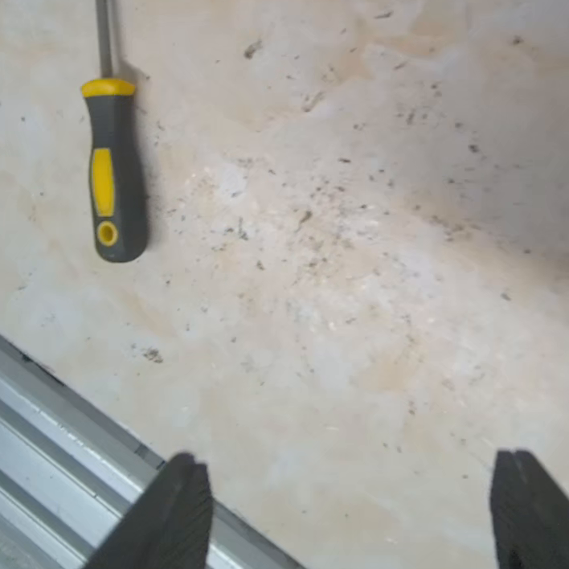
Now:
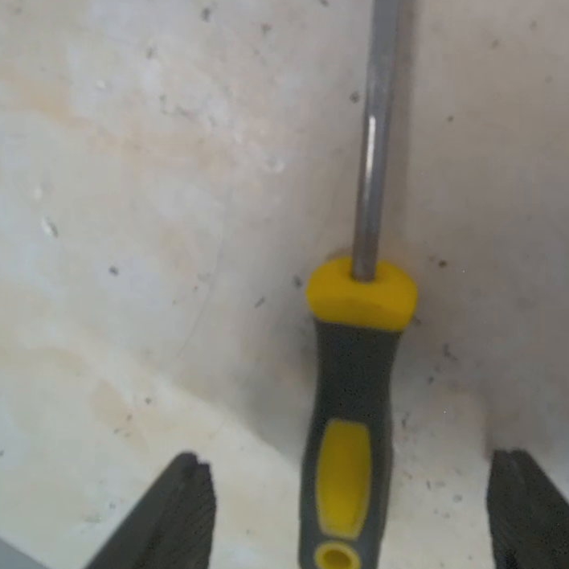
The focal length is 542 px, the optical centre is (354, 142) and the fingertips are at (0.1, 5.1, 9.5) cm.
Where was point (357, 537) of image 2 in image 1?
[113, 214]
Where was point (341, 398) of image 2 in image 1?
[99, 137]
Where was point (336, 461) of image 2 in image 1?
[99, 171]
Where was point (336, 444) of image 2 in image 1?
[98, 161]
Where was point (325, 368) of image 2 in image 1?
[92, 123]
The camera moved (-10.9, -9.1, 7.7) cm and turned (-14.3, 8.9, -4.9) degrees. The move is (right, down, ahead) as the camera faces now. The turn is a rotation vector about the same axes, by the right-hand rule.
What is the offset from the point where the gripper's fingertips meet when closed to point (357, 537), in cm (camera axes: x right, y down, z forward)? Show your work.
Same point in image 1: (113, 214)
Lens distortion: small
Corrected for the turn = (113, 214) rotated by (14.3, -8.9, 4.9) degrees = (3, 52)
Parallax in y = 52 - 537 = -485 px
Pixels from centre = 52 - 142 = -90 px
Depth = (focal length * move down - pixels from centre * move ahead) / parallax = (542 * (-9.1) - (-90) * 7.7) / (-485) = (-4932.2 - (-693)) / (-485) = -4239.2 / (-485) = 8.7 cm
Right of the camera ~ 0.0 cm
Down from the camera ~ 5.9 cm
Offset = (right, down, depth) - fingertips = (0.0, 5.9, 8.7) - (0.1, 5.1, 9.5) = (-0.1, 0.8, -0.8) cm
Between the fingers? yes
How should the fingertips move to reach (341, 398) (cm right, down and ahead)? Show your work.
Same point in image 1: (99, 137)
Lens distortion: small
Corrected for the turn = (99, 137) rotated by (14.3, -8.9, 4.9) degrees = (-19, -38)
Parallax in y = -38 - 398 = -436 px
Pixels from centre = -38 - 142 = -180 px
Depth = (focal length * move down - pixels from centre * move ahead) / parallax = (542 * (-9.1) - (-180) * 7.7) / (-436) = (-4932.2 - (-1386)) / (-436) = -3546.2 / (-436) = 8.1 cm
Right of the camera ~ -0.2 cm
Down from the camera ~ 3.6 cm
Offset = (right, down, depth) - fingertips = (-0.2, 3.6, 8.1) - (0.1, 5.1, 9.5) = (-0.3, -1.5, -1.4) cm
Between the fingers? no
